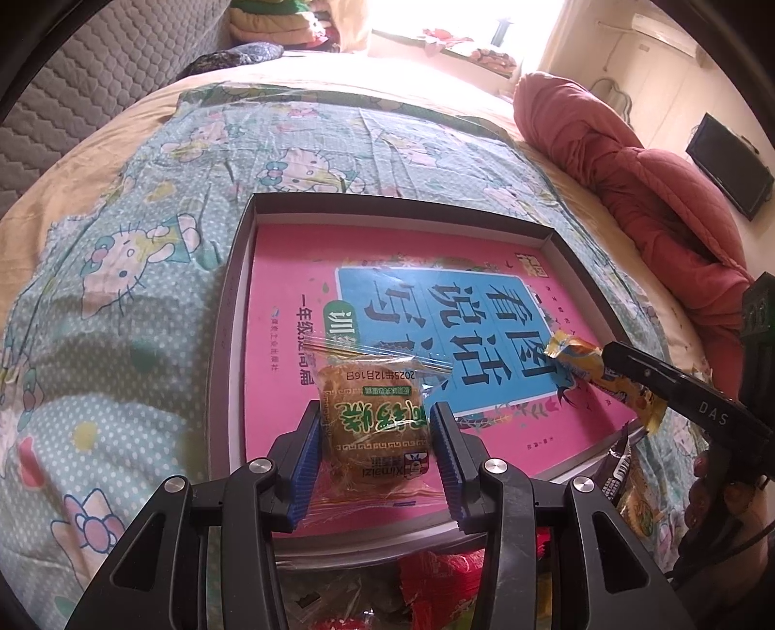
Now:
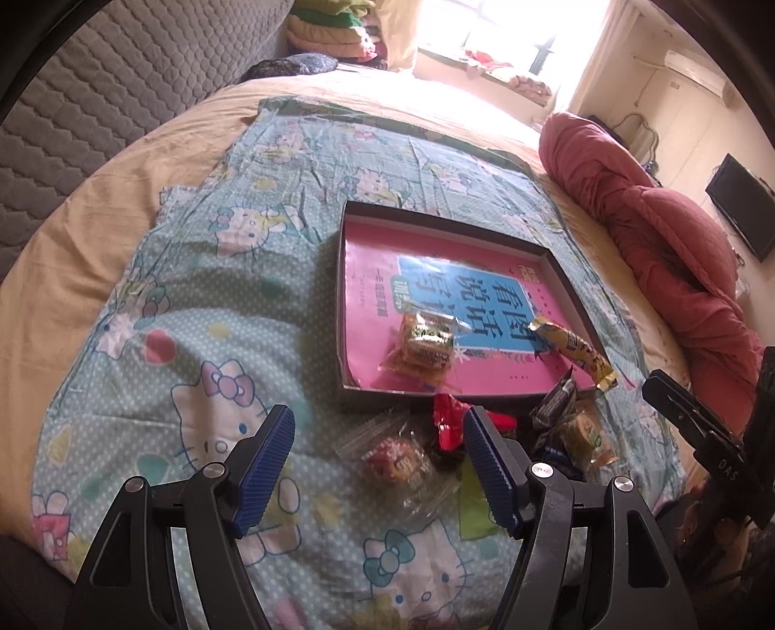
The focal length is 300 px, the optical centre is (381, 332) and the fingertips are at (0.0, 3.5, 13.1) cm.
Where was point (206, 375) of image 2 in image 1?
[70, 517]
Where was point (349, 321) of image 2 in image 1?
[250, 402]
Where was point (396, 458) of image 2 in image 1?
out of view
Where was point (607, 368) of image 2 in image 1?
[655, 400]
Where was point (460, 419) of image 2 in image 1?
[447, 587]
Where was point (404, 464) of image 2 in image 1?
out of view
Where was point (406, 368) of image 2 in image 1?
[350, 485]
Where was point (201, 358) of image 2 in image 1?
[62, 490]
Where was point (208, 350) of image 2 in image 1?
[70, 473]
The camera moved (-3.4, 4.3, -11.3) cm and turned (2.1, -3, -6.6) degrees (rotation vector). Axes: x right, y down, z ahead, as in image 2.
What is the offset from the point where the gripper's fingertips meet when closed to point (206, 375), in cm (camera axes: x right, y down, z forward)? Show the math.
Same point in image 1: (70, 517)
Lens distortion: too large to triangulate
Estimated depth ≈ 17.5 cm
Right of the camera ≈ -11.8 cm
Down from the camera ≈ 2.9 cm
From the fingertips = (right, down, depth) − fingertips = (-11.8, 2.9, 17.5) − (0.0, 3.5, 13.1) = (-11.8, -0.6, 4.4) cm
Would the fingertips close on that exact spot? no
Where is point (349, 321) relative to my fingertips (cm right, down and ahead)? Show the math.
Same point in image 1: (250, 402)
Lens distortion: too large to triangulate
Estimated depth ≈ 24.9 cm
Right of the camera = (x − centre x) × depth ÷ focal length = (349 − 381) × 24.9 ÷ 300 = -2.7 cm
Down from the camera = (y − centre y) × depth ÷ focal length = (321 − 332) × 24.9 ÷ 300 = -0.9 cm
From the fingertips = (right, down, depth) − fingertips = (-2.7, -0.9, 24.9) − (0.0, 3.5, 13.1) = (-2.7, -4.4, 11.8) cm
Would the fingertips close on that exact spot? no
